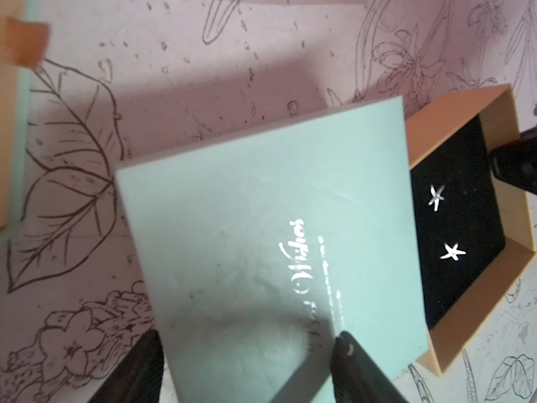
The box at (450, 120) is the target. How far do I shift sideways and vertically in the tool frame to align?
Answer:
It's 8.7 centimeters to the right and 5.2 centimeters up in the gripper's frame.
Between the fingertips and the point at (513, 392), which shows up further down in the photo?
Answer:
The point at (513, 392) is further down in the photo.
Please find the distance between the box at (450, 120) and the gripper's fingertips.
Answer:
I'd put it at 11.9 centimeters.
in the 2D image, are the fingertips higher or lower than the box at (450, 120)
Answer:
The fingertips are lower in the 2D image.
